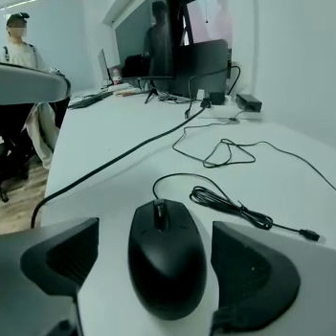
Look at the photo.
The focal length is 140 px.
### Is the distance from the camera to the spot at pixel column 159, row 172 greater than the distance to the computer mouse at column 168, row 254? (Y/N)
Y

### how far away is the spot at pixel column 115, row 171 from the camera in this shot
23.1cm

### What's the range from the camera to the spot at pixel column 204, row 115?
42.4cm

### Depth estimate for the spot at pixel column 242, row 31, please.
35.8cm

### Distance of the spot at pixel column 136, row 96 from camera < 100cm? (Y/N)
Y

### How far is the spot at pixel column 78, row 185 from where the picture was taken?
20.2cm

